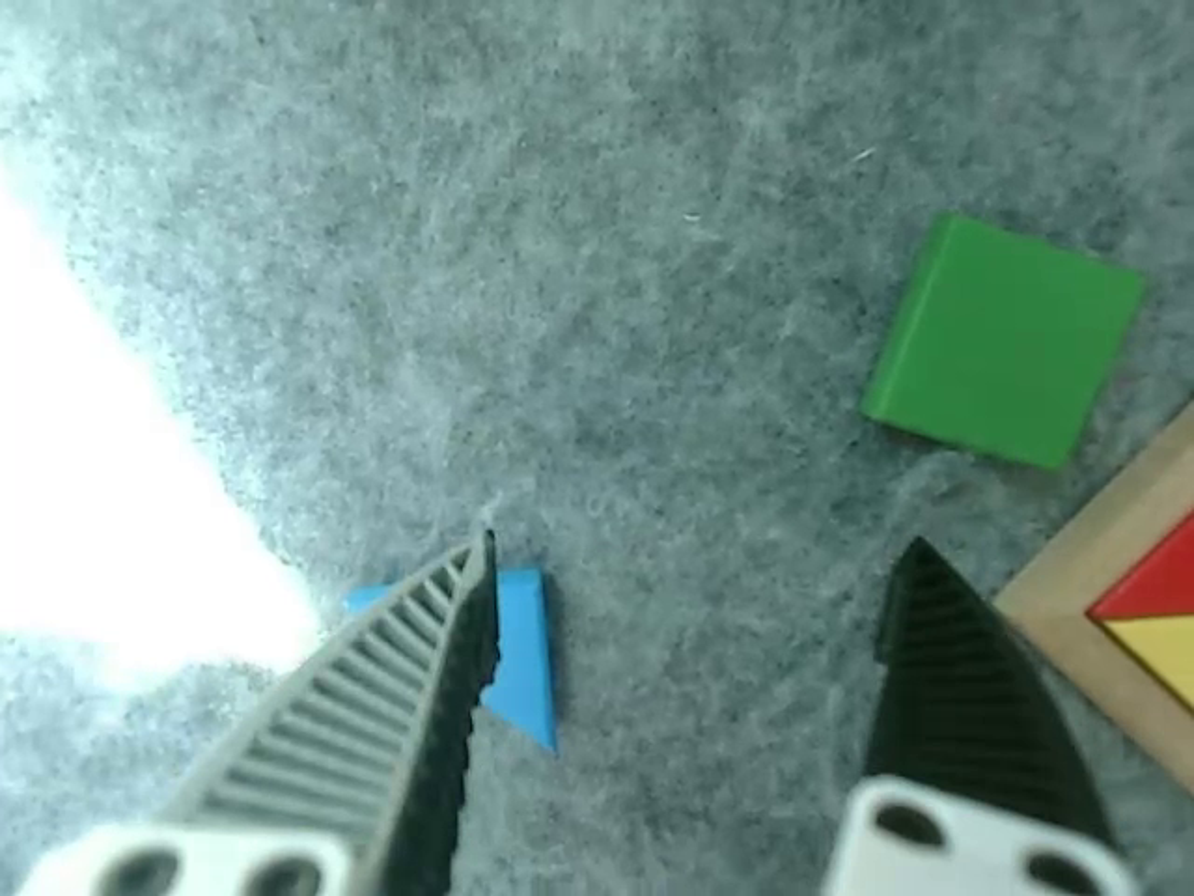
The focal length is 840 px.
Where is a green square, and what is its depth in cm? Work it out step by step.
Location: (1010, 327)
Endpoints: (968, 447), (1039, 241)
Size in the image = sqrt((1039 - 968)^2 + (447 - 241)^2) = 218 px
Real size ≈ 3.4 cm
Depth = focal length * real size / size in the image = 840 * 3.4 / 218 = 13.1 cm
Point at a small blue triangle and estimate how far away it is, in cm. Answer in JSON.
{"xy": [515, 699], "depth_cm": 15.1}
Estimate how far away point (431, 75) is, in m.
0.14
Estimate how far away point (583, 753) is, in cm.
16.1
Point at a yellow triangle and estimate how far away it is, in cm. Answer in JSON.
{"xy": [1163, 639], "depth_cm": 14.4}
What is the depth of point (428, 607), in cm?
10.9
